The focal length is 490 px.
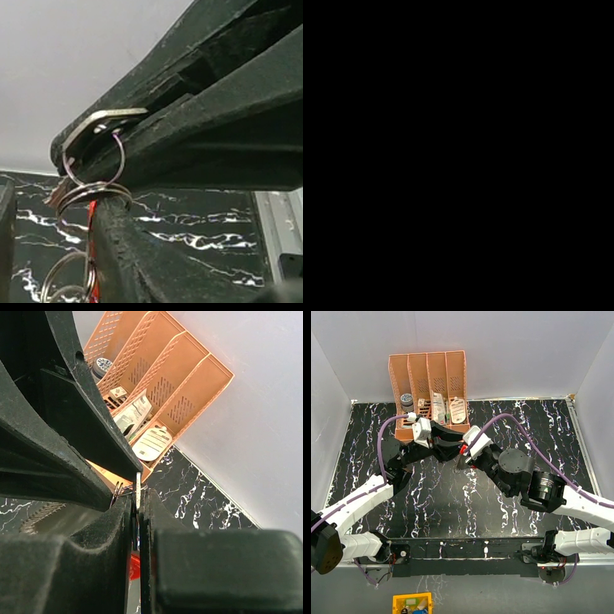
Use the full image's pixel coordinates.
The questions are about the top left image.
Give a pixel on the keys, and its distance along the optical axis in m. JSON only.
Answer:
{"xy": [102, 123], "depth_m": 0.134}

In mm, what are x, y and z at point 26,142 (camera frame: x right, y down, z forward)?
(-210, -15, 800)

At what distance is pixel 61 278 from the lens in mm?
602

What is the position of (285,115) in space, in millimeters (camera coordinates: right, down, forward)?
(37, -10, 147)

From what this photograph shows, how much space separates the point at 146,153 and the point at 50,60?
0.618 metres

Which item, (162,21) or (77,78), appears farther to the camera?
(77,78)

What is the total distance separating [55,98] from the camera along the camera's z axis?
752mm

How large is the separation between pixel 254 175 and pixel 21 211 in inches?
22.89

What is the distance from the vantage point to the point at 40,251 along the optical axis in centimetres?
63.0

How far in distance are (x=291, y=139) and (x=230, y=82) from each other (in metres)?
0.032

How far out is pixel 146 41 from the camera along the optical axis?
694 mm

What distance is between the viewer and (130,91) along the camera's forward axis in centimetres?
13.6

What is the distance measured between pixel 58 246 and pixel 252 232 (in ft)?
0.873

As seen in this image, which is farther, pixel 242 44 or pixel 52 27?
pixel 52 27

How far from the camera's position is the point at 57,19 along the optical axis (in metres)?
0.682

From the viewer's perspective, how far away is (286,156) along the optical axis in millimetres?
165

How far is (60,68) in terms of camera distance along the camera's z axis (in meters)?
0.723

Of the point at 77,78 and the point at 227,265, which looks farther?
the point at 77,78
